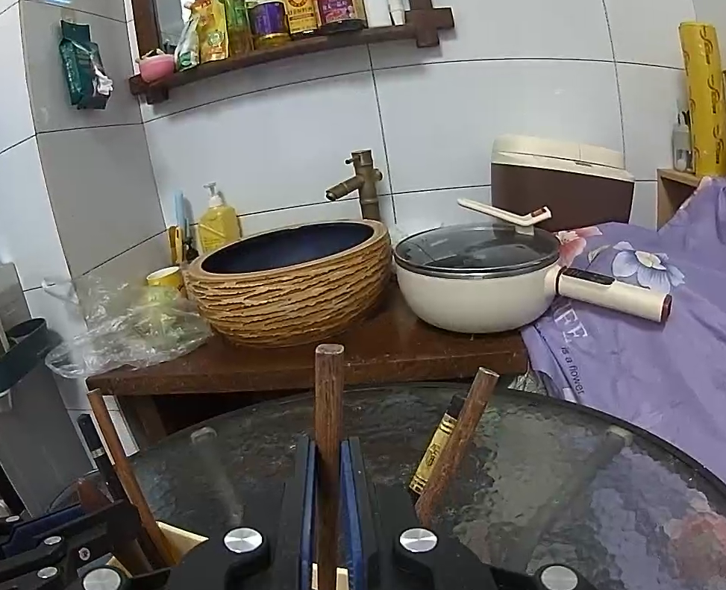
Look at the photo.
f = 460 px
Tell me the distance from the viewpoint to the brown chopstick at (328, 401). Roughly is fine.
Roughly 13 cm.

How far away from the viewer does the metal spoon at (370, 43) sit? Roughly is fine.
I don't see any metal spoon in this image.

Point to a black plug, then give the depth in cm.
This photo doesn't show any black plug.

